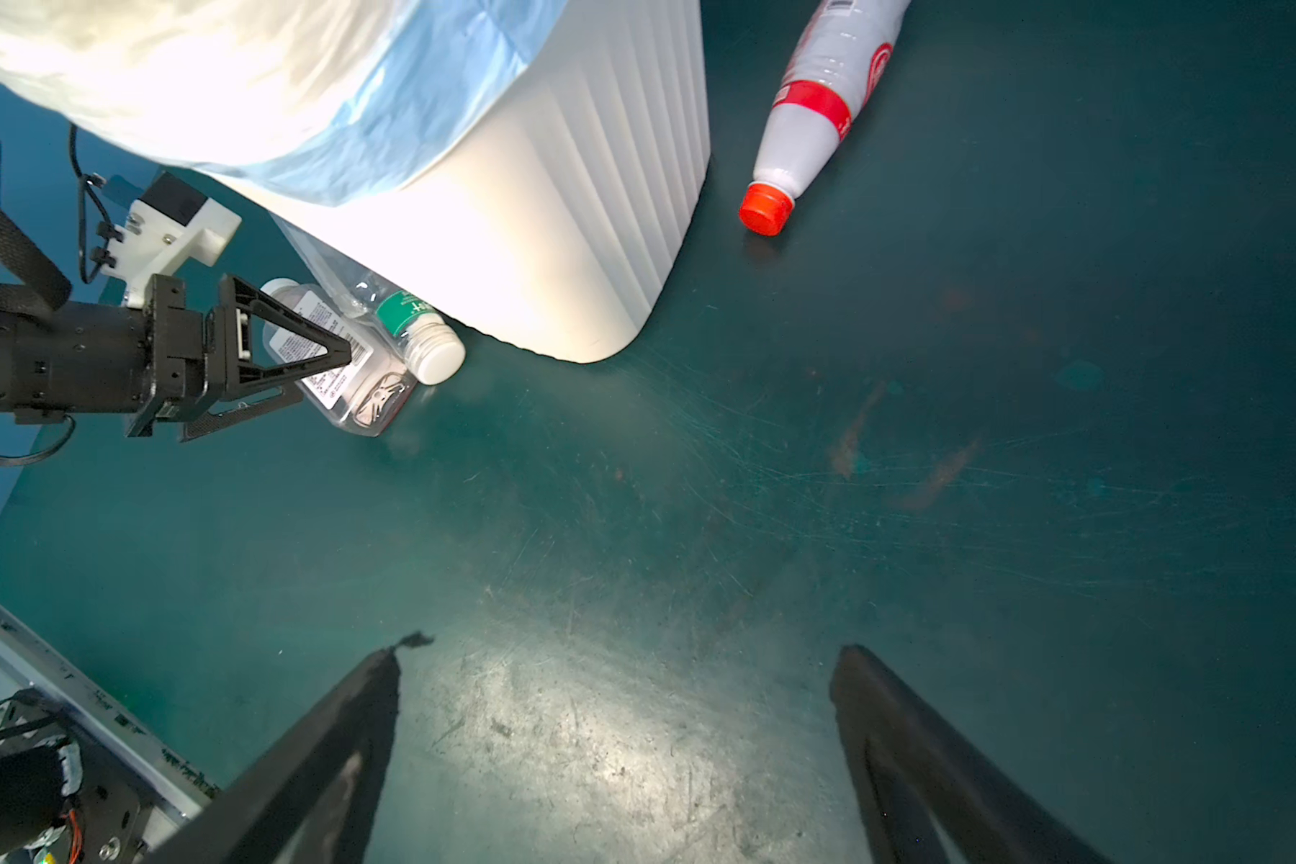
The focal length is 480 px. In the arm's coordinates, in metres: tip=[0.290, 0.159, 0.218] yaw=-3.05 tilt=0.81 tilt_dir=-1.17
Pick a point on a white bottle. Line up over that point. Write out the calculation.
White bottle: pixel (842, 52)
Spot straight below the gripper: (712, 595)
Gap right in the image: about 0.100 m
Gap up in the image: about 0.284 m
Image right, in the arm's axes = (cos(yaw), sin(yaw)) = (cos(-3.05), sin(-3.05)) = (-0.996, -0.091)
Image up, in the arm's axes = (-sin(yaw), cos(yaw)) = (0.091, -0.996)
Move = gap right * image right + gap up * image up = 0.100 * (-0.996, -0.091) + 0.284 * (0.091, -0.996) = (-0.074, -0.292) m
Target = tip + move = (0.290, 0.159) + (-0.074, -0.292) = (0.216, -0.133) m
Length of the move = sqrt((-0.074)^2 + (-0.292)^2) = 0.301 m
Lined up before moving (within 0.02 m)? 0.301 >= 0.02, so no
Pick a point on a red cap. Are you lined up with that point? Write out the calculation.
Red cap: pixel (765, 208)
Spot straight below the gripper: (712, 595)
Gap right in the image: about 0.049 m
Gap up in the image: about 0.210 m
Image right, in the arm's axes = (cos(yaw), sin(yaw)) = (cos(-3.05), sin(-3.05)) = (-0.996, -0.091)
Image up, in the arm's axes = (-sin(yaw), cos(yaw)) = (0.091, -0.996)
Move = gap right * image right + gap up * image up = 0.049 * (-0.996, -0.091) + 0.210 * (0.091, -0.996) = (-0.030, -0.214) m
Target = tip + move = (0.290, 0.159) + (-0.030, -0.214) = (0.260, -0.055) m
Length of the move = sqrt((-0.030)^2 + (-0.214)^2) = 0.216 m
Lined up (within 0.02 m)? 0.216 >= 0.02, so no
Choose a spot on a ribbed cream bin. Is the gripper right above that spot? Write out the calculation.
Ribbed cream bin: pixel (535, 232)
Spot straight below the gripper: (712, 595)
Gap right in the image: about -0.043 m
Gap up in the image: about 0.133 m
Image right, in the arm's axes = (cos(yaw), sin(yaw)) = (cos(-3.05), sin(-3.05)) = (-0.996, -0.091)
Image up, in the arm's axes = (-sin(yaw), cos(yaw)) = (0.091, -0.996)
Move = gap right * image right + gap up * image up = -0.043 * (-0.996, -0.091) + 0.133 * (0.091, -0.996) = (0.055, -0.129) m
Target = tip + move = (0.290, 0.159) + (0.055, -0.129) = (0.345, 0.030) m
Length of the move = sqrt(0.055^2 + (-0.129)^2) = 0.140 m
Lined up (within 0.02 m)? 0.140 >= 0.02, so no
